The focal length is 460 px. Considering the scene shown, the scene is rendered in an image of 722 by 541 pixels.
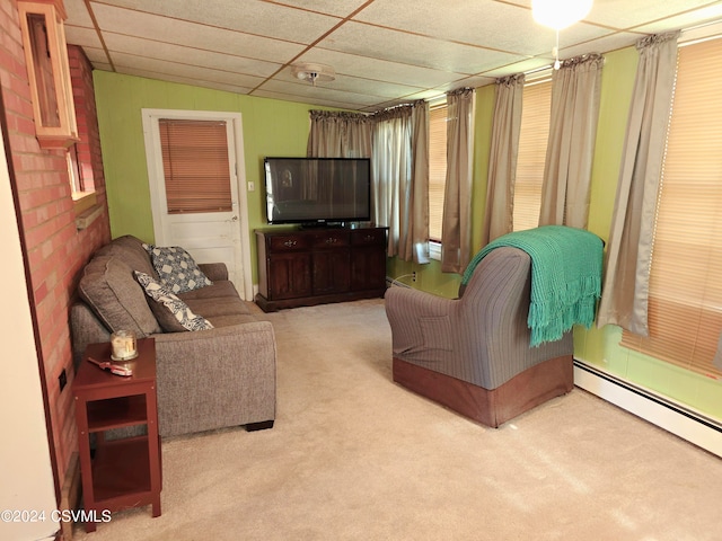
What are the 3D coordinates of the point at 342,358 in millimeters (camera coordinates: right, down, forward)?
(-144, 683, 3521)

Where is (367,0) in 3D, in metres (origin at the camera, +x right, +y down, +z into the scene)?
(0.03, -1.25, 2.11)

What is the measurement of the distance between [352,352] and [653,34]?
2780 mm

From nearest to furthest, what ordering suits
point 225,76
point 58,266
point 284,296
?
point 58,266
point 225,76
point 284,296

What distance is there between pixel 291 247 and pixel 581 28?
314cm

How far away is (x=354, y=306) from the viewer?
4938 millimetres

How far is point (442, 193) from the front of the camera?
4461mm

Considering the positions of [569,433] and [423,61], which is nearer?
[569,433]

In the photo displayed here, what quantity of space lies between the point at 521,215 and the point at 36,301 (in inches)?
122

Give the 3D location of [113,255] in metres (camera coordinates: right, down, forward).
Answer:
(-1.54, -0.09, 2.83)

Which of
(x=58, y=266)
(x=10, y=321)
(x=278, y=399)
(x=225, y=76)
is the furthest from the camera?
(x=225, y=76)

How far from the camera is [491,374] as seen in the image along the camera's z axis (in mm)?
2418

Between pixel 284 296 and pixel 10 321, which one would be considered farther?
pixel 284 296

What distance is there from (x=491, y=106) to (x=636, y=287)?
1893 mm

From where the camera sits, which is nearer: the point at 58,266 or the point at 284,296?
the point at 58,266

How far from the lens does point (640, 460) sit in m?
2.25

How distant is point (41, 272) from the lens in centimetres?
177

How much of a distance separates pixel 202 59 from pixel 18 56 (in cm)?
187

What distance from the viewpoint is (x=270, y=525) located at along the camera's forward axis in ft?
6.01

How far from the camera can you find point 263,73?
12.4 ft

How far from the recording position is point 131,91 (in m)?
4.32

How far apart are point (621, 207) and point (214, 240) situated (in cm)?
383

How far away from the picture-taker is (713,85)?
2.23m
